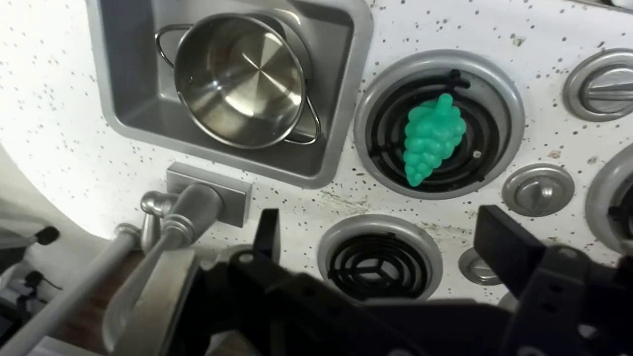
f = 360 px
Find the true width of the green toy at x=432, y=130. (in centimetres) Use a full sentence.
The true width of the green toy at x=432, y=130 is 5.7 centimetres.
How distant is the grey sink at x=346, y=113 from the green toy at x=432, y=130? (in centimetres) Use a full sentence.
Between the green toy at x=432, y=130 and the grey sink at x=346, y=113, the distance is 8.8 centimetres.
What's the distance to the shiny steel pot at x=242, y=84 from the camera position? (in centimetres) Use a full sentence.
From the viewpoint of this photo, the shiny steel pot at x=242, y=84 is 38.0 centimetres away.
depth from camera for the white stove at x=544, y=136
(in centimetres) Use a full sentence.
The z-distance from the camera to the white stove at x=544, y=136 is 29.3 centimetres.
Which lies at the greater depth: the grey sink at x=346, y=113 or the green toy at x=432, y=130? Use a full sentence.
Of the grey sink at x=346, y=113 and the green toy at x=432, y=130, the one with the larger depth is the grey sink.
